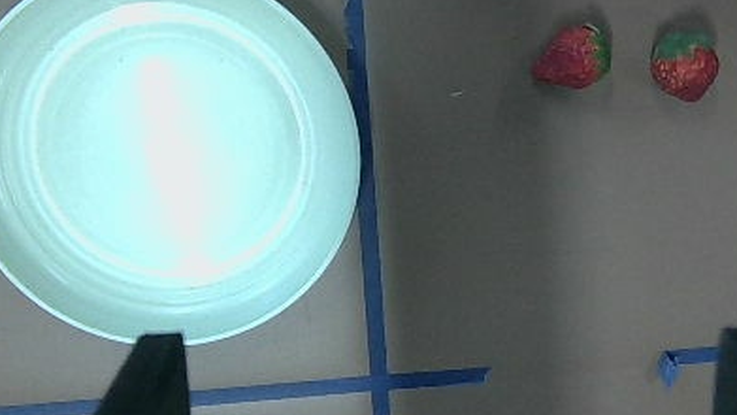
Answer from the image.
Which way in the image, up or down, should the robot move the strawberry at (573, 61) to put it at the plate at (155, 134)? Answer: Down.
Someone wants to drag the strawberry at (573, 61) to the plate at (155, 134). Do they drag it right or left in the picture? Answer: Left.
i'm wondering: would 10 cm forward take the fingertips past the strawberry at (573, 61)? True or false? Answer: False.
